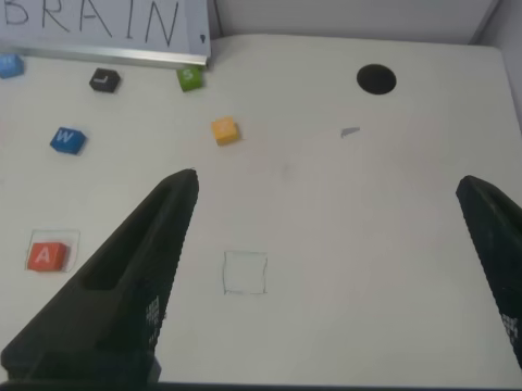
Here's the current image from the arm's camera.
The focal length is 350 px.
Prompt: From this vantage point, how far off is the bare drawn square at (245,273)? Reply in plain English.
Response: The z-distance from the camera to the bare drawn square at (245,273) is 40.4 cm.

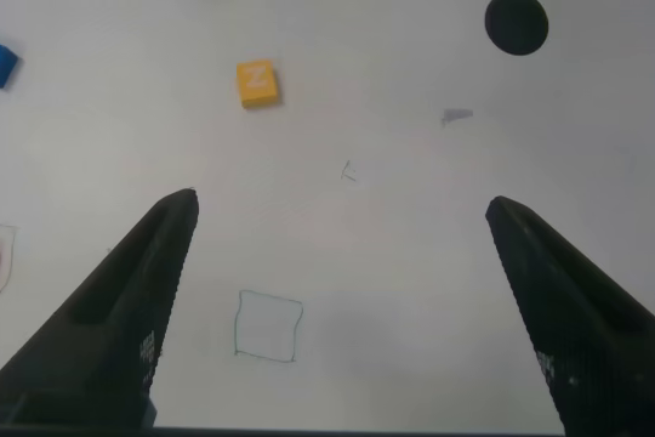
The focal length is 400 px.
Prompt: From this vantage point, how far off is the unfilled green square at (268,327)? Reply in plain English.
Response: The z-distance from the camera to the unfilled green square at (268,327) is 30.5 cm.

